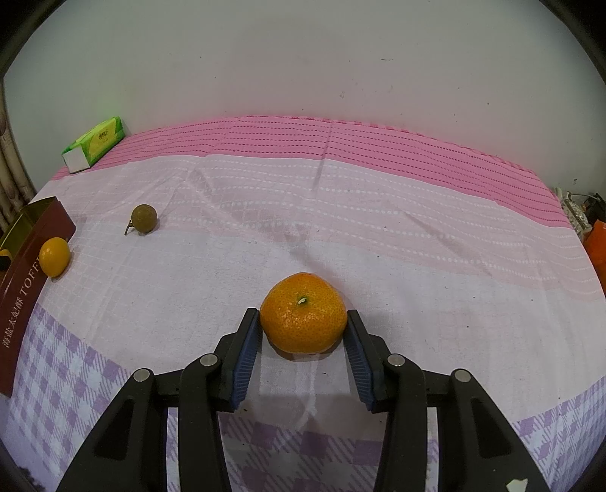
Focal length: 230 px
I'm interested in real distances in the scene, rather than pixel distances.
the point at column 477, row 323–the point at column 183, row 97 distance ... 522 mm.
viewer distance to the point at column 183, row 97 ... 320 mm.
camera depth of the point at column 252, row 151 ... 258 mm.
the point at column 340, row 325 range from camera ... 104 mm.
closer one (the point at column 477, row 323, the point at column 427, row 388) ... The point at column 427, row 388.
depth reading for the point at column 339, row 374 ... 106 mm.
camera-to-point at column 159, row 178 distance ... 228 mm.
